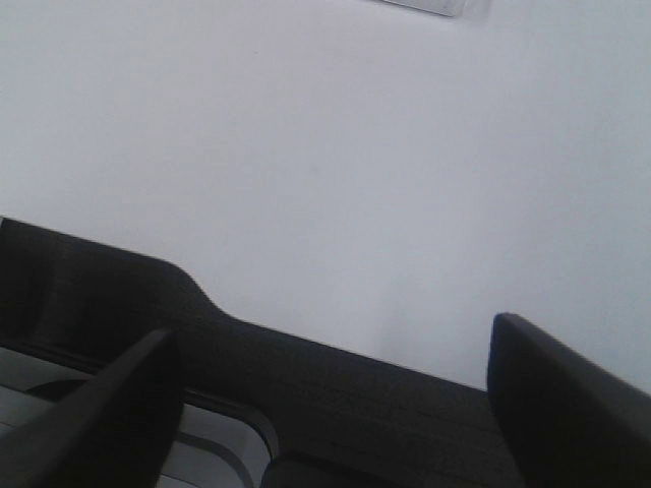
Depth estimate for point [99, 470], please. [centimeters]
roughly 8.1 centimeters
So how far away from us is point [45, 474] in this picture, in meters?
roughly 0.065 meters
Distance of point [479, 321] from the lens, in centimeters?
roughly 33.5 centimeters
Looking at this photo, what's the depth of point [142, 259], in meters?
roughly 0.348 meters
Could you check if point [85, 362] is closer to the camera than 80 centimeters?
yes
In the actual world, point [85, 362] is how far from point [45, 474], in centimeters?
roughly 31.3 centimeters
